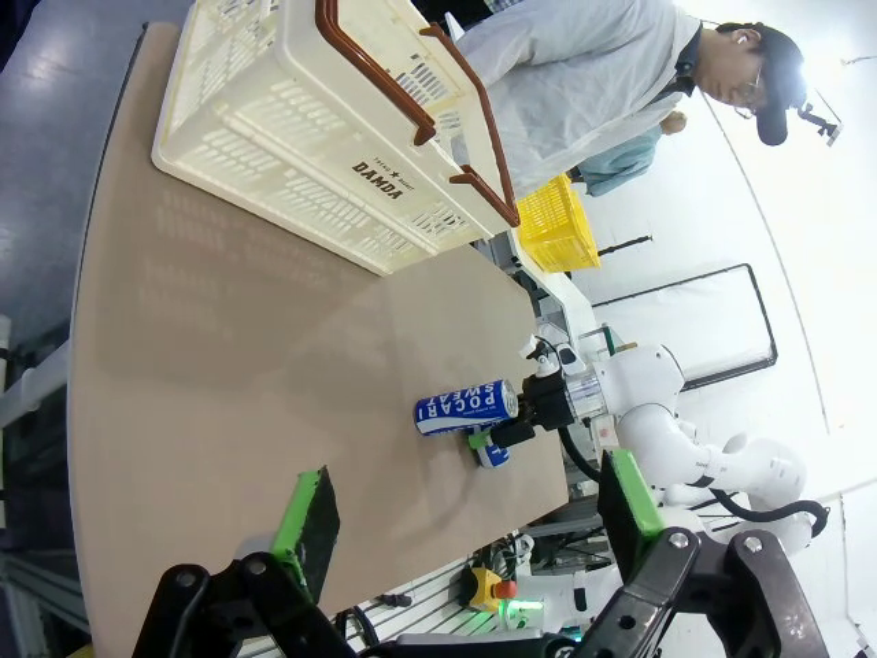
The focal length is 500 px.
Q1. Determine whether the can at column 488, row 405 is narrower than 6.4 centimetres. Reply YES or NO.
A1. YES

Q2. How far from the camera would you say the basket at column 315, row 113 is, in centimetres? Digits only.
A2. 35.6

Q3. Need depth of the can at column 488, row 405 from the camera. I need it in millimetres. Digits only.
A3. 614

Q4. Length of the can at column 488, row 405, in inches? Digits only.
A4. 5.4

